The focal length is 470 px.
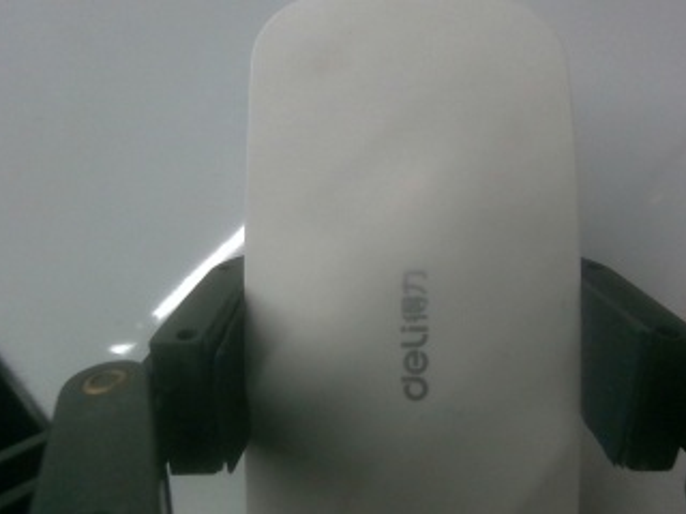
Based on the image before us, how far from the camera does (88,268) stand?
11.6cm

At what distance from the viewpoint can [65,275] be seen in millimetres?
116

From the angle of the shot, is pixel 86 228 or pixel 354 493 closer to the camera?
pixel 354 493

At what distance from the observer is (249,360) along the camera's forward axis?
3.25 inches

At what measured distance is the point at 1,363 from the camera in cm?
11.5

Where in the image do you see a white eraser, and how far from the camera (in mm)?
[410, 215], 82 mm

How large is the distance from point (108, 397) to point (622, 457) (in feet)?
0.25

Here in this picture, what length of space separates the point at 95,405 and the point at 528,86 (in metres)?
0.09

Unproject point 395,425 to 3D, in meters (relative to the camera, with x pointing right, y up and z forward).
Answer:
(0.009, -0.029, 0.079)

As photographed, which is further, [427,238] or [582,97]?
[582,97]

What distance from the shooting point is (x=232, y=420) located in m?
0.08

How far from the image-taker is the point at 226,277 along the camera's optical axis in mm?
88

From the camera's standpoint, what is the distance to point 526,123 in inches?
3.26

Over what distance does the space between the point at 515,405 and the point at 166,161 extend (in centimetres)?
9.6

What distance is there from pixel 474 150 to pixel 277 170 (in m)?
0.04

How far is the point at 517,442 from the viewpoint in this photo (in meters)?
0.08

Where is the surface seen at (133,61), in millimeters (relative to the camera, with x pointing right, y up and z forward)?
(-53, 49, 119)
